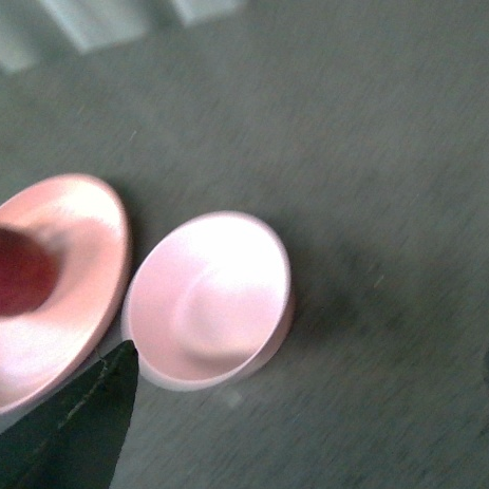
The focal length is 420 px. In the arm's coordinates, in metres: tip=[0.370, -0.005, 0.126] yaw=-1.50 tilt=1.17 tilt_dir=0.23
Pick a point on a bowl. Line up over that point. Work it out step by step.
Bowl: at (207, 316)
Going straight down, the gripper lands at: (397, 470)
Offset right in the image: about -0.126 m
Offset up in the image: about 0.111 m
Image right, in the arm's axes = (cos(yaw), sin(yaw)) = (cos(-1.50), sin(-1.50)) = (0.071, -0.997)
Image up, in the arm's axes = (-sin(yaw), cos(yaw)) = (0.997, 0.071)
Move = offset right * image right + offset up * image up = -0.126 * (0.071, -0.997) + 0.111 * (0.997, 0.071) = (0.102, 0.134) m
New position = tip + move = (0.370, -0.005) + (0.102, 0.134) = (0.472, 0.129) m
Length of the move = sqrt(0.102^2 + 0.134^2) = 0.168 m
Lined up before moving (within 0.02 m)? 0.168 >= 0.02, so no
